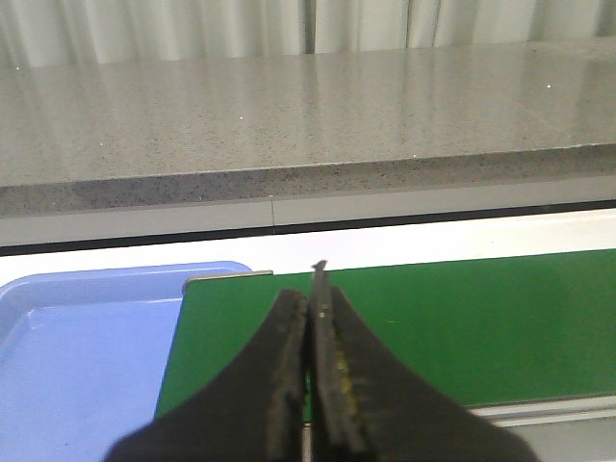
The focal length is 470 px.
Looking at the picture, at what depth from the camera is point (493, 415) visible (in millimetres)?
302

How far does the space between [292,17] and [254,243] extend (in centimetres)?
67.8

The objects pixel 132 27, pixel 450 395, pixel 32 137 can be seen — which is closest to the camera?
pixel 450 395

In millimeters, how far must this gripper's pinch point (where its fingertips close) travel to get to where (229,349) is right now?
248

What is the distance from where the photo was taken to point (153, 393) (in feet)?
1.30

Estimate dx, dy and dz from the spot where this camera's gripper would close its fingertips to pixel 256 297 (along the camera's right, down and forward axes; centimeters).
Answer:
(-4.3, 3.9, 27.9)

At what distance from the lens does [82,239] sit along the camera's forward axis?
58.3cm

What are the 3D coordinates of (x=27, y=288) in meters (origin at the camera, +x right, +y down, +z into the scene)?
(-0.282, 0.077, 0.481)

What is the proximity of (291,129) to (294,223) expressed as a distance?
0.15m

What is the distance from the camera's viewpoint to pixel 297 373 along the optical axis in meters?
0.08

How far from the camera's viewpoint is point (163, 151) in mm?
614

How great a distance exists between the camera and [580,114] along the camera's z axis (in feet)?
2.27

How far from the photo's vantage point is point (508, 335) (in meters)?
0.35

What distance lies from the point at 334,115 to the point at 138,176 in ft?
1.02

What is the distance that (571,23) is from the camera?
3.768 ft

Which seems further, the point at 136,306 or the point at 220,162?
the point at 220,162

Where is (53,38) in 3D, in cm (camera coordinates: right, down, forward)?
(-55.5, -37.6, 104.2)

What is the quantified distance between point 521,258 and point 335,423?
0.41 meters

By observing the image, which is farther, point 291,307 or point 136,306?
point 136,306

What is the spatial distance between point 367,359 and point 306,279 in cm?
33.8

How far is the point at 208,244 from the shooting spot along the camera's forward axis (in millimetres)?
590

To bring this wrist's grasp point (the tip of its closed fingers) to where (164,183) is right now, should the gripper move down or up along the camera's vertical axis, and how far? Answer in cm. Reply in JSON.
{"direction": "up", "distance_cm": 6.6}

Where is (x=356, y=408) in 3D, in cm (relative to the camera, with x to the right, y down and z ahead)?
(0.6, 2.6, 6.2)

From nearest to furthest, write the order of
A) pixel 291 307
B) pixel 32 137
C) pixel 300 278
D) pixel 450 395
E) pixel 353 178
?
pixel 291 307 → pixel 450 395 → pixel 300 278 → pixel 353 178 → pixel 32 137

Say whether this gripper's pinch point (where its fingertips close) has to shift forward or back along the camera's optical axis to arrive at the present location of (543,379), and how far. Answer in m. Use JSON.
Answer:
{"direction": "forward", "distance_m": 0.201}

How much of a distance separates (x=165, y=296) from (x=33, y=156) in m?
0.28

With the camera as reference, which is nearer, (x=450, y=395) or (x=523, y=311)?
(x=450, y=395)
